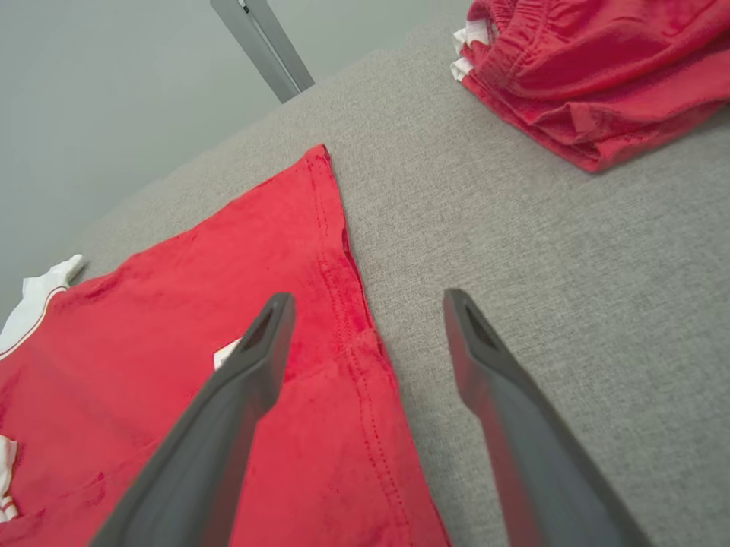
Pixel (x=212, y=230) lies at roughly 280 mm from the camera.
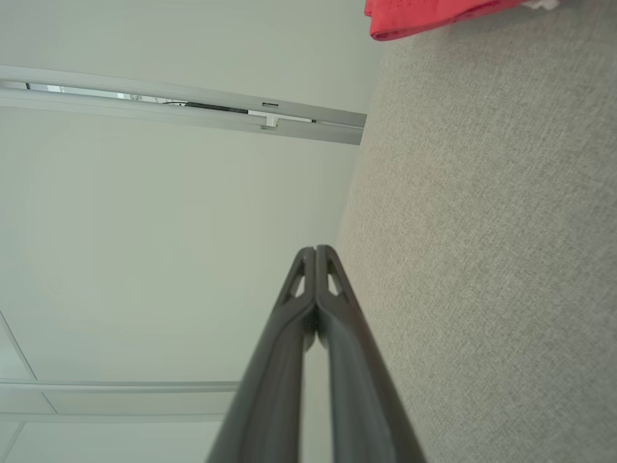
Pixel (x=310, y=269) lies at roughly 95 mm from the camera.
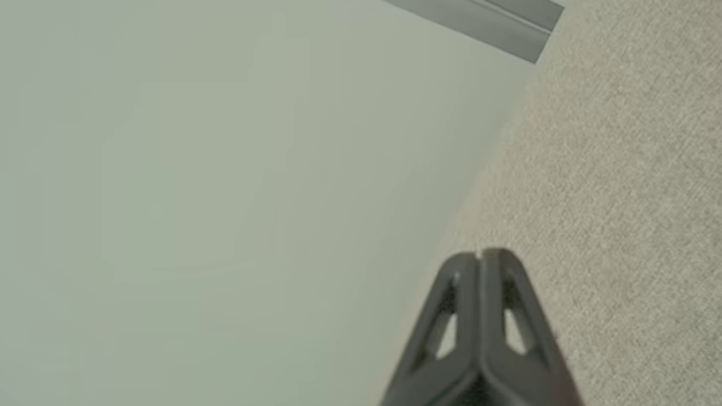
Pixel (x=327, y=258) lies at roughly 935 mm from the camera.
